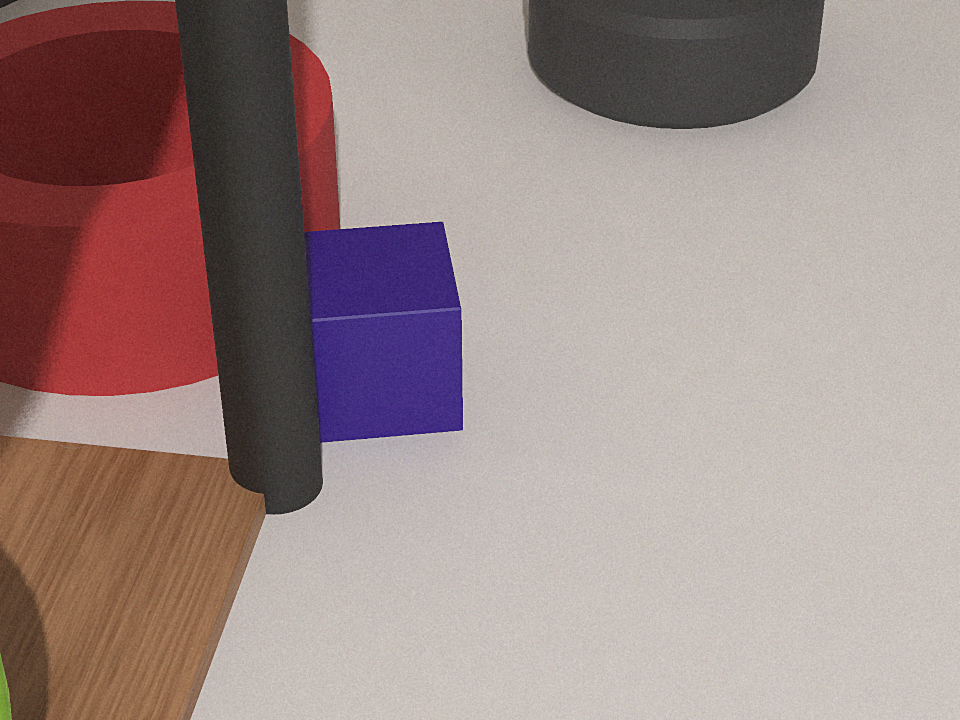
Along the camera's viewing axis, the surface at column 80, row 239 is forty-one centimetres out.
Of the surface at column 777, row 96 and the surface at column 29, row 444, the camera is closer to the surface at column 29, row 444.
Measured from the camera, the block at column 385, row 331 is forty-one centimetres away.
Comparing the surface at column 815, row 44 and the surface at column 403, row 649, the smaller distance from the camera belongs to the surface at column 403, row 649.
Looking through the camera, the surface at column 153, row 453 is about forty-one centimetres away.
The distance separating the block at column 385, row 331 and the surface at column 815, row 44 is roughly twenty centimetres.
